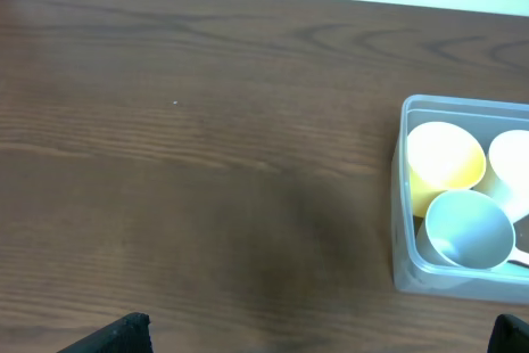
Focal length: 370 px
fingertips to the yellow cup at (445, 155): 30.8 cm
